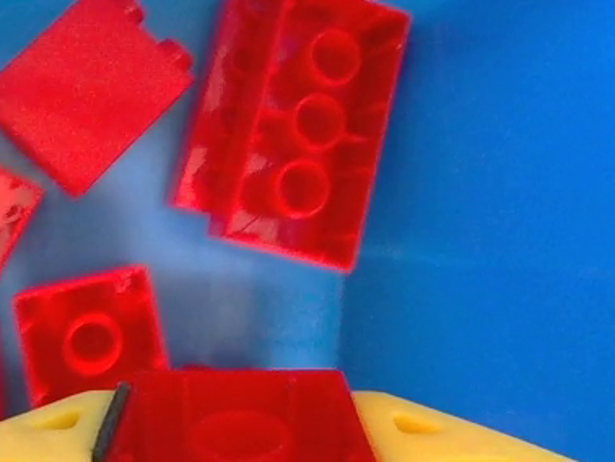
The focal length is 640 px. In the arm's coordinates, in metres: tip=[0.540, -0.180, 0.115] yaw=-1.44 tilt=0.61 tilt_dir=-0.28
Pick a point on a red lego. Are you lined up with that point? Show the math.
Red lego: pixel (236, 457)
Where the gripper would land if lowered vertically: (236, 429)
Offset right in the picture ~ -0.007 m
Offset up in the picture ~ 0.004 m
Picture right, in the arm's axes = (cos(yaw), sin(yaw)) = (cos(-1.44), sin(-1.44)) = (0.130, -0.991)
Picture up, in the arm's axes = (-sin(yaw), cos(yaw)) = (0.991, 0.130)
Move = offset right * picture right + offset up * picture up = -0.007 * (0.130, -0.991) + 0.004 * (0.991, 0.130) = (0.003, 0.007) m
Target = tip + move = (0.540, -0.180) + (0.003, 0.007) = (0.543, -0.173) m
Length of the move = sqrt(0.003**2 + 0.007**2) = 0.008 m
Lined up (within 0.02 m)? 0.008 < 0.02, so yes
